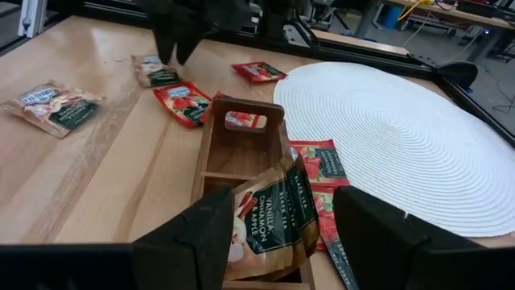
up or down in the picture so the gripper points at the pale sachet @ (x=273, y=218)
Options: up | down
down
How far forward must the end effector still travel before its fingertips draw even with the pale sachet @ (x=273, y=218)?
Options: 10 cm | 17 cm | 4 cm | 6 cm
4 cm
